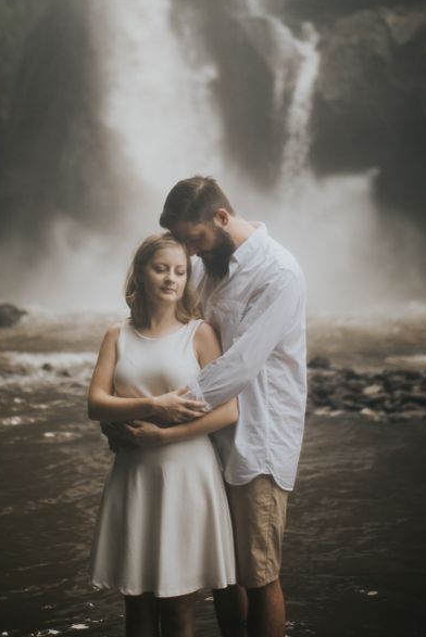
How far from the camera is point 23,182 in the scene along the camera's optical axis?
67.8ft

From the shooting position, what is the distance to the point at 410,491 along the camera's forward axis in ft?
17.6

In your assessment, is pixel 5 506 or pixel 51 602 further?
pixel 5 506

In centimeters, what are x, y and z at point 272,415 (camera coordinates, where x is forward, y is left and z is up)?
(290, -22, -36)

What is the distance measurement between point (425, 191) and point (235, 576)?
2182 cm

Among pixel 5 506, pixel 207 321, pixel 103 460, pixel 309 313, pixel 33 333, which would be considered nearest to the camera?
pixel 207 321

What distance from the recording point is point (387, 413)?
755 cm

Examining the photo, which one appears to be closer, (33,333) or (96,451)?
(96,451)

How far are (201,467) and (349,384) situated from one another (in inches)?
242

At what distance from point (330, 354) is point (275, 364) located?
28.4ft

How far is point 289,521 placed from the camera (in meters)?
4.87

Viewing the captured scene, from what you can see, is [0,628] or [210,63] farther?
[210,63]

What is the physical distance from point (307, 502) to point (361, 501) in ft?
1.17

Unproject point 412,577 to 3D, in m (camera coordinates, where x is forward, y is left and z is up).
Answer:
(3.99, -0.99, -1.28)

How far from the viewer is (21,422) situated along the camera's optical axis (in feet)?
23.9

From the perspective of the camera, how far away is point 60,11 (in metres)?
19.8

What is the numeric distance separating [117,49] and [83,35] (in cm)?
105

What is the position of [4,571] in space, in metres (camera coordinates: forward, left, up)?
(4.01, 1.07, -1.29)

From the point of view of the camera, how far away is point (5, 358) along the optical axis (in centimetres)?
1099

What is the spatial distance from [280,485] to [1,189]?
18674 mm

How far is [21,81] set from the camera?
61.2 feet

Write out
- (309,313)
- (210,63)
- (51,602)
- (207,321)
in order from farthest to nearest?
1. (210,63)
2. (309,313)
3. (51,602)
4. (207,321)

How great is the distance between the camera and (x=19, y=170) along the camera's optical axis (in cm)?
2022
